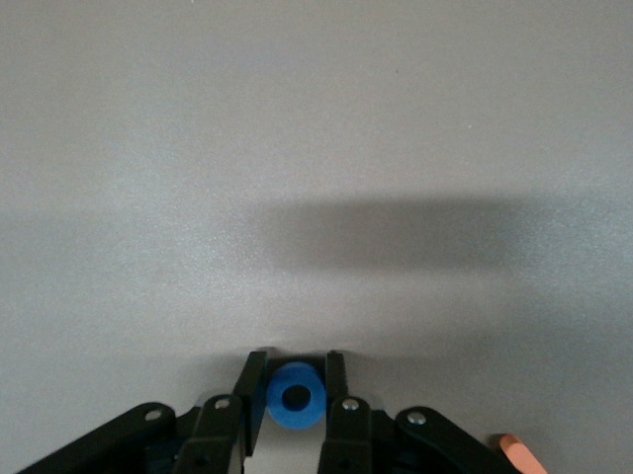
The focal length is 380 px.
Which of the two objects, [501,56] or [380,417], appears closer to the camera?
[380,417]

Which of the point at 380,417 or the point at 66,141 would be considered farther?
the point at 66,141

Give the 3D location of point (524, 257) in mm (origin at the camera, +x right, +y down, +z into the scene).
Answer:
(83, 7, 154)

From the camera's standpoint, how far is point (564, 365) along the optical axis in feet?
0.51

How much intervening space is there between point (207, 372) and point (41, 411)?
0.257 feet

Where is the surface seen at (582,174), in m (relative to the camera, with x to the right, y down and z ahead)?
(0.105, -0.027, 0.152)

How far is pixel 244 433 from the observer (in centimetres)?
12.3

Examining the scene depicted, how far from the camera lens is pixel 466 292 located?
15.6 cm

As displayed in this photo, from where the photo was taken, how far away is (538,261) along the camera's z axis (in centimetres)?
15.4

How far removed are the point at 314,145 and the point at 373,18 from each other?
5.8cm

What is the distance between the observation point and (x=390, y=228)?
6.23 inches

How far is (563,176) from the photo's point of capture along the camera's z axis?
153mm

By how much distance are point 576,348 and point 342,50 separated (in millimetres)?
155

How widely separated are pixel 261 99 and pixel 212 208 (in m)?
0.05

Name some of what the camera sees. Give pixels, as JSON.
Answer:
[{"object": "blue ring-shaped letter", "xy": [296, 397]}]

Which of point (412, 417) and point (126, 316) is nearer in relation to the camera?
point (412, 417)

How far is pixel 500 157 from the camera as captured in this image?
155 millimetres

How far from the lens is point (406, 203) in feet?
0.52
